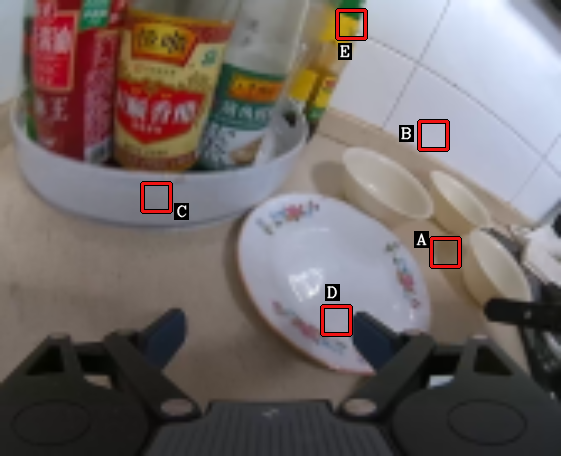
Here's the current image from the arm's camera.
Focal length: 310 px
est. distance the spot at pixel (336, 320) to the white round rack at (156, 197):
14.9 cm.
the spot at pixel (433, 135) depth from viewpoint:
44.4 cm.
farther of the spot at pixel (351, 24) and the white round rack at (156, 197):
The spot at pixel (351, 24).
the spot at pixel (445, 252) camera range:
34.8 cm.
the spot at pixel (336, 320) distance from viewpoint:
21.2 cm.
